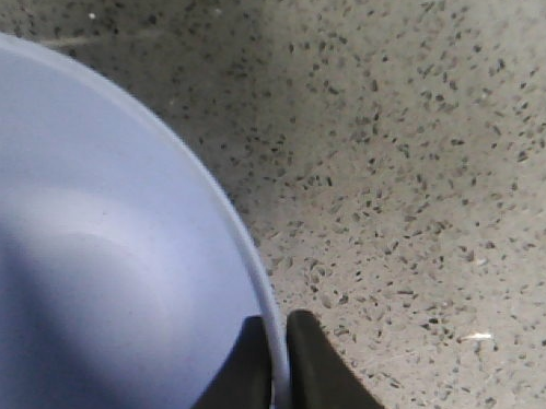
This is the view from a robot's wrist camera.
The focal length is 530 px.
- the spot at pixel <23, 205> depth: 15 cm.
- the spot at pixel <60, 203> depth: 15 cm.
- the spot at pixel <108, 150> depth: 14 cm.
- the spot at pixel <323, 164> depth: 17 cm.
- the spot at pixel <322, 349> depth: 10 cm.
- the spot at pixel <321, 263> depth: 17 cm.
